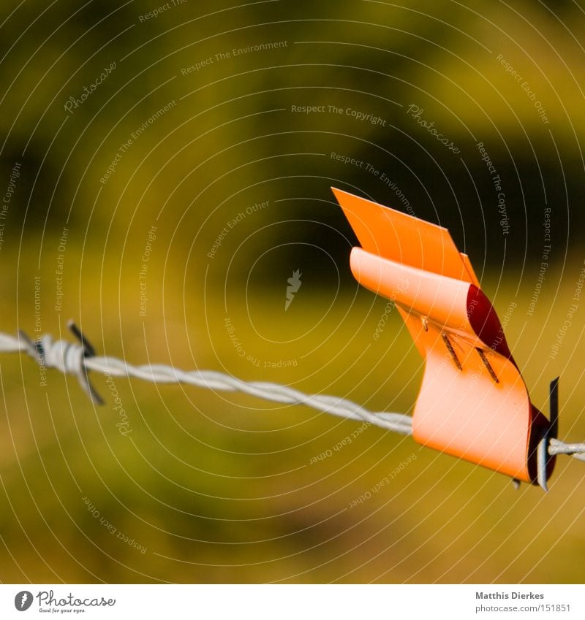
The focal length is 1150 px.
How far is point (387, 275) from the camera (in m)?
0.251
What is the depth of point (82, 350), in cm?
30.3
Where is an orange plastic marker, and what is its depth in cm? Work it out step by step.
Position in the image: (449, 342)
Edges: (341, 190), (530, 482)
Size in pixels = √((530 − 341)² + (482 − 190)²) = 348 px
True size ≈ 7.6 cm
Depth = focal length × true size / size in pixels = 1150 × 7.6 / 348 = 25.1 cm
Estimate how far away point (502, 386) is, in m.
0.253
